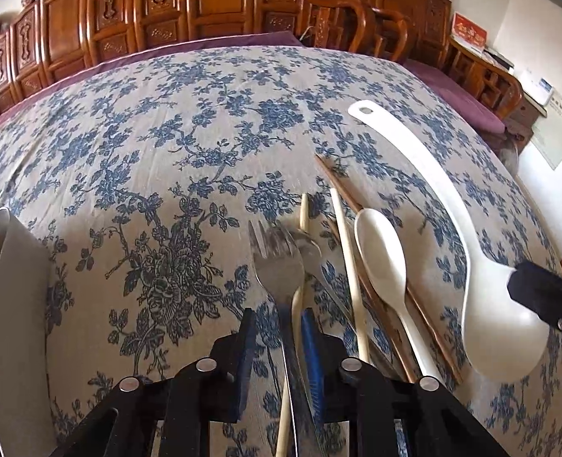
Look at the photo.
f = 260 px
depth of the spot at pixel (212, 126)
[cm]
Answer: 23.1 centimeters
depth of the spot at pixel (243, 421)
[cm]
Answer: 10.2 centimeters
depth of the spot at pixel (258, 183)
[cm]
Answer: 19.1 centimeters
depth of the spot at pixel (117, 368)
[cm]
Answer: 10.8 centimeters
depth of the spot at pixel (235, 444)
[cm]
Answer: 9.4 centimeters
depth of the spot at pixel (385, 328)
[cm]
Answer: 13.7 centimeters
